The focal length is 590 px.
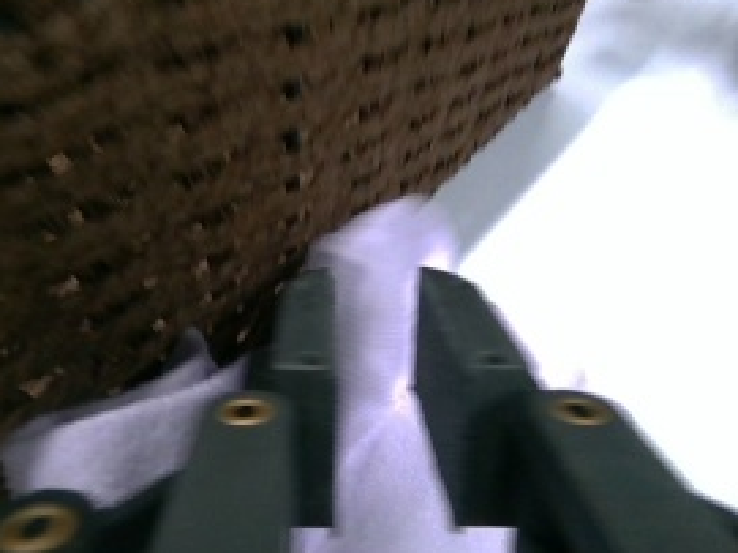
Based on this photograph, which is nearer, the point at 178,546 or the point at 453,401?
the point at 178,546

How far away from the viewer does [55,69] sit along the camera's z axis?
7.1 centimetres

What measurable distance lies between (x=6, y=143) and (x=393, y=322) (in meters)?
0.114

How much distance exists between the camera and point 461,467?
0.079 meters

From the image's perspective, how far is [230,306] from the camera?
14.3 centimetres

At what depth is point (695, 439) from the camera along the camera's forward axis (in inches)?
7.16

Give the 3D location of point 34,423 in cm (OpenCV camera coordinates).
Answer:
(-5.1, 2.3, 8.5)

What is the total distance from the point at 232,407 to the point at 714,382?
0.586ft

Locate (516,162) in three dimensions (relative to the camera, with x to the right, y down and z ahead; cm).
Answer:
(5.9, -4.7, 25.0)

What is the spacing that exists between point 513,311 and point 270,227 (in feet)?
0.316

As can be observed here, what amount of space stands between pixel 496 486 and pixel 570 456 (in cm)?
1.9

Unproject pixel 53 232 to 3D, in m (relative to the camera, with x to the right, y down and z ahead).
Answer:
(-0.047, -0.007, 0.084)

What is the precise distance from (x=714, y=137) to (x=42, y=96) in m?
0.292

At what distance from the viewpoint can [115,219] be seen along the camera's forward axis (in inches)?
3.70

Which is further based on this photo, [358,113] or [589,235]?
[589,235]

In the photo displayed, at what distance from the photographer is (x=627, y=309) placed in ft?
0.689

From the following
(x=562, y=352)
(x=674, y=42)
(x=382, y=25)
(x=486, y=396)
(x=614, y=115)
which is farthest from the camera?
(x=674, y=42)

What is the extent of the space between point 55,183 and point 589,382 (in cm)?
16.1

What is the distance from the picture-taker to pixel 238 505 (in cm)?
5.5

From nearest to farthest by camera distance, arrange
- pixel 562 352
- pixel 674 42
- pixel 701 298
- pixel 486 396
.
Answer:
pixel 486 396
pixel 562 352
pixel 701 298
pixel 674 42

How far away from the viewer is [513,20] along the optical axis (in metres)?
0.202

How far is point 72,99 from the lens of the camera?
75mm

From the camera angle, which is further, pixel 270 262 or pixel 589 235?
pixel 589 235
